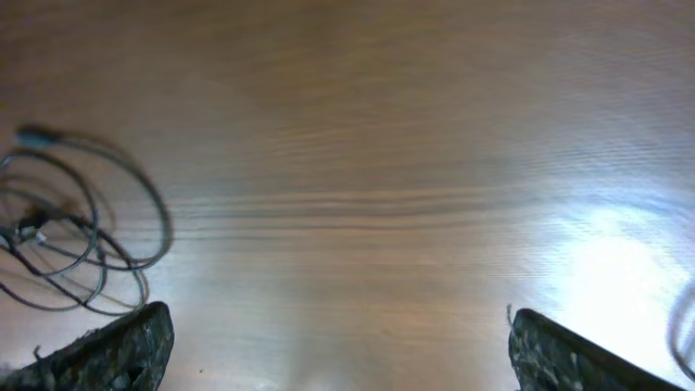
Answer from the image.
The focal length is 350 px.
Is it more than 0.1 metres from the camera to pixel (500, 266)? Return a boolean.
true
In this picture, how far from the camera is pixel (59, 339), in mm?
411 millimetres
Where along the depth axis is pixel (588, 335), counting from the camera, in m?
0.227 metres
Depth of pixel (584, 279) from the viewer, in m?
0.210 metres
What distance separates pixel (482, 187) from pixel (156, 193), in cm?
23.1 centimetres
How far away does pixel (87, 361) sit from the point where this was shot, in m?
0.065 metres
